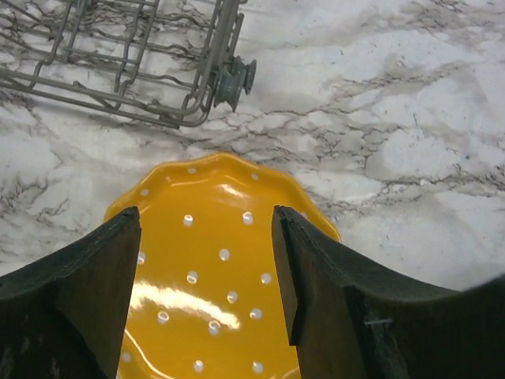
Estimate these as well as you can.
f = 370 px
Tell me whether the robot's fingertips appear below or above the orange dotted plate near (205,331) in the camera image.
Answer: above
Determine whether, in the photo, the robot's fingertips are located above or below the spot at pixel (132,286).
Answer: above
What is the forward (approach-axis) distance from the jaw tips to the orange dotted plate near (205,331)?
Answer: 0.2 in
